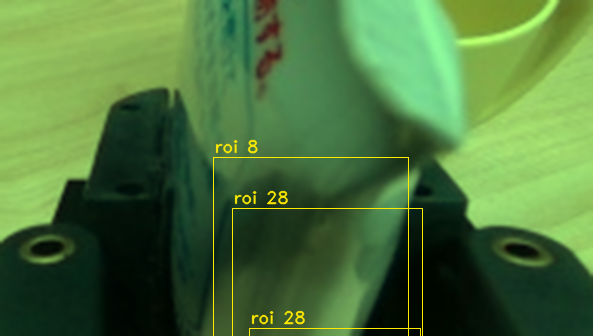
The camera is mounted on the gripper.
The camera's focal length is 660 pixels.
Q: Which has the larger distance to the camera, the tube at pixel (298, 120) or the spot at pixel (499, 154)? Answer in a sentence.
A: The spot at pixel (499, 154), it's more distant.
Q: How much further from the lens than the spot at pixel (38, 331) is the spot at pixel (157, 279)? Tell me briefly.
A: 22 mm more distance.
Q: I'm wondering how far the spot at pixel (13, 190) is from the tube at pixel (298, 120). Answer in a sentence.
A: I get 190 mm.
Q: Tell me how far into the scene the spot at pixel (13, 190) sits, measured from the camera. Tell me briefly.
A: Approximately 222 mm.
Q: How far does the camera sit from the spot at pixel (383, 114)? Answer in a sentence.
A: That's 56 mm.
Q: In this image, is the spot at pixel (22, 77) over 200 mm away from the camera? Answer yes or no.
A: yes
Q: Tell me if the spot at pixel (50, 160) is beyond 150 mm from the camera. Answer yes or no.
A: yes
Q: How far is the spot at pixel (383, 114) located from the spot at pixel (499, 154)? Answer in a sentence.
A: It's about 240 mm.
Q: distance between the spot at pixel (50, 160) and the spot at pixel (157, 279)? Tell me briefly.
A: About 170 mm apart.
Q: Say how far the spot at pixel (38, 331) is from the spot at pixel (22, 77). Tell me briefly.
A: Estimated: 219 mm.
